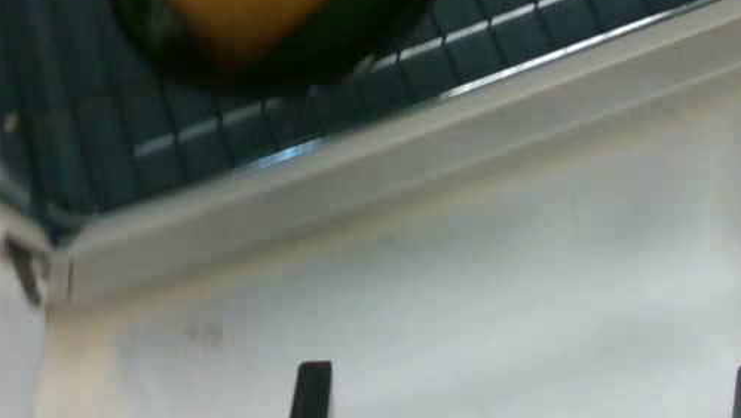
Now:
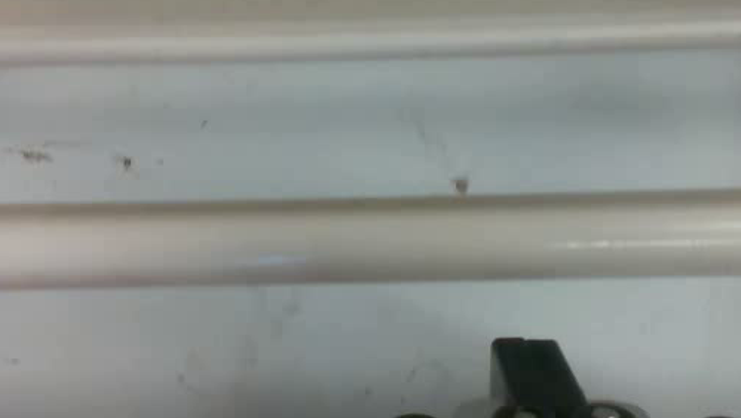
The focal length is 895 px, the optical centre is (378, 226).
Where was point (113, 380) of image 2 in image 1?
out of view
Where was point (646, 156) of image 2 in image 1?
[679, 392]
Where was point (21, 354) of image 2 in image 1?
out of view
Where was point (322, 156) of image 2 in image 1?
out of view
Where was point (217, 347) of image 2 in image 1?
out of view
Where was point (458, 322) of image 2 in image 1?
out of view
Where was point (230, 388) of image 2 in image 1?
out of view
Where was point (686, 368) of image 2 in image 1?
out of view
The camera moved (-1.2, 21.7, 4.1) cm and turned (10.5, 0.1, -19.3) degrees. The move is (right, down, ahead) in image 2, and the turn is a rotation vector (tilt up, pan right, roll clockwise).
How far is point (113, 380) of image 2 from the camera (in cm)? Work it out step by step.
In image 1: out of view, so can't triangulate
Depth ≈ 30.9 cm
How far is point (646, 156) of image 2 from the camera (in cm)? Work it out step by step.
In image 1: (679, 392)
Lens distortion: small
With the camera's turn undone = (679, 392) rotated by (-10.5, -0.1, 19.3) degrees = (591, 665)
Disparity in y = 665 - 156 = 509 px
Pixels from centre = 665 - 226 = 439 px
Depth = (focal length × move down - pixels from centre × move ahead) / disparity = (895 × 21.7 - 439 × 4.1) / 509 = (19421.5 - 1799.9) / 509 = 17621.6 / 509 = 34.6 cm
